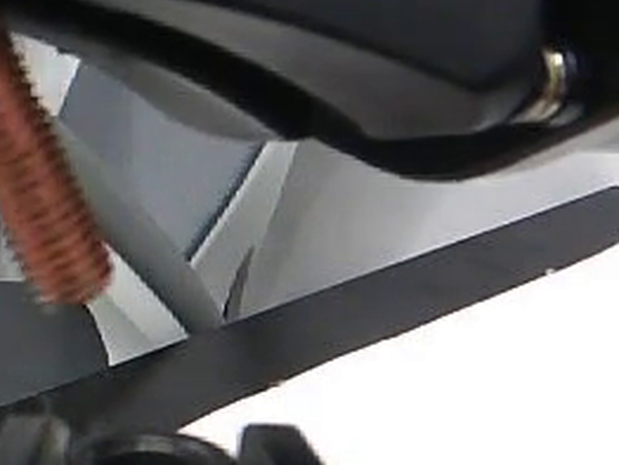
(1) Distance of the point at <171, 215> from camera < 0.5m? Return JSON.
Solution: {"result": false}
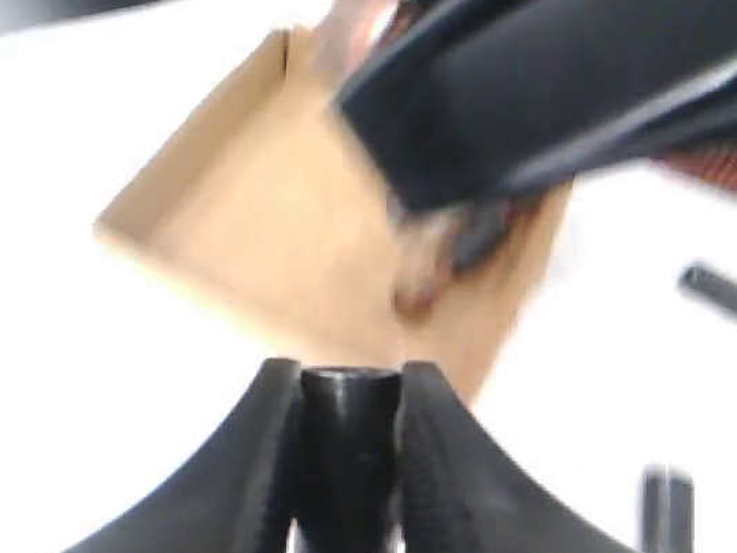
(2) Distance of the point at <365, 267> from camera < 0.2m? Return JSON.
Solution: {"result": false}
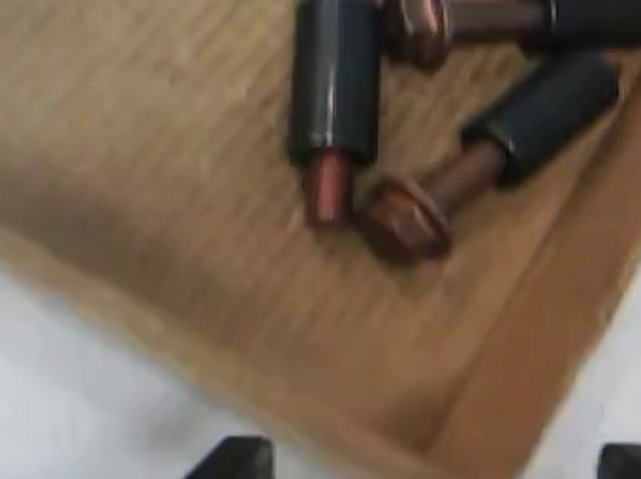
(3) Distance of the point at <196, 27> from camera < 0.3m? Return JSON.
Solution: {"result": true}
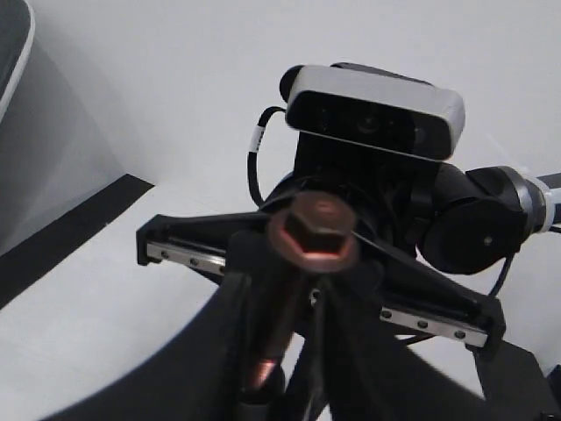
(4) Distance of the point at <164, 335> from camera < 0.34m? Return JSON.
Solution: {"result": false}
